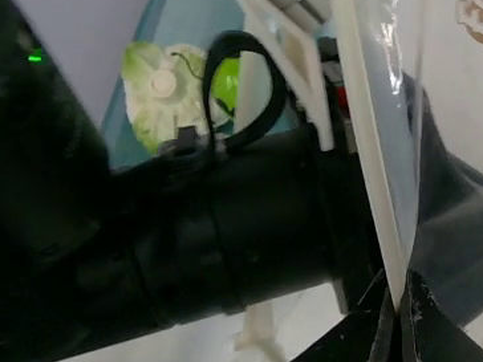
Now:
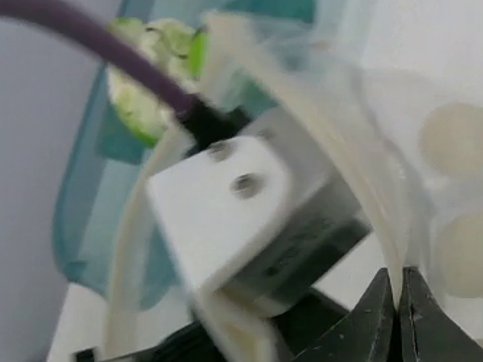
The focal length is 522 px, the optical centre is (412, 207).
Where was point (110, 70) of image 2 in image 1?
[128, 91]
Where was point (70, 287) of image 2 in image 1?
hidden
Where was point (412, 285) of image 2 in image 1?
on the gripper
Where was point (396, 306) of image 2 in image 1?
on the gripper
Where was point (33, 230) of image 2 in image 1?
hidden
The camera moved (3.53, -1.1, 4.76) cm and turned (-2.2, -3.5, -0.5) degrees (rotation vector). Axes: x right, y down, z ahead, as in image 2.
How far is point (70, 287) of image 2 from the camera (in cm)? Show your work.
In image 1: hidden, so can't triangulate
Depth ≈ 65.2 cm
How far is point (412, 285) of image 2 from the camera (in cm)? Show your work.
In image 1: it moves with the camera, so can't triangulate
Depth ≈ 12.6 cm
